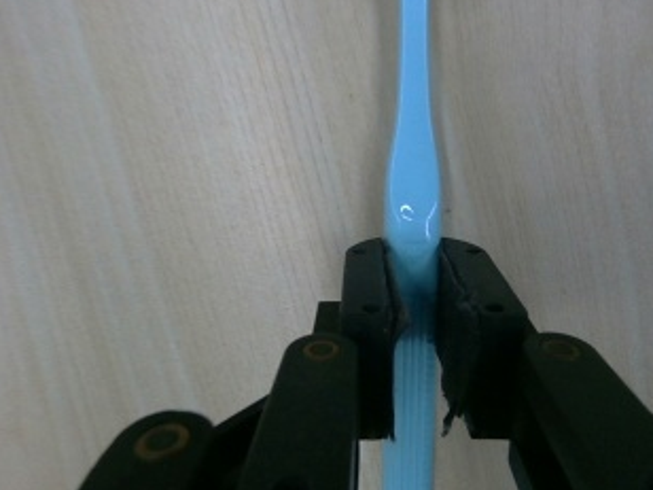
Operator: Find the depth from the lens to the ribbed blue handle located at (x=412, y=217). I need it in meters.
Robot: 0.090
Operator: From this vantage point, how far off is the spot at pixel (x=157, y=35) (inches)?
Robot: 4.5
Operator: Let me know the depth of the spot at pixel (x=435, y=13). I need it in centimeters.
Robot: 10.4
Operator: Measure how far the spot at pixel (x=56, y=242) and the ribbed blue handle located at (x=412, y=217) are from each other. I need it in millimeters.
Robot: 92
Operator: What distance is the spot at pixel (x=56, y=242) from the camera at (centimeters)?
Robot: 12.4
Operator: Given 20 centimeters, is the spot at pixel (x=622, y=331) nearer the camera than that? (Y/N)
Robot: Y.
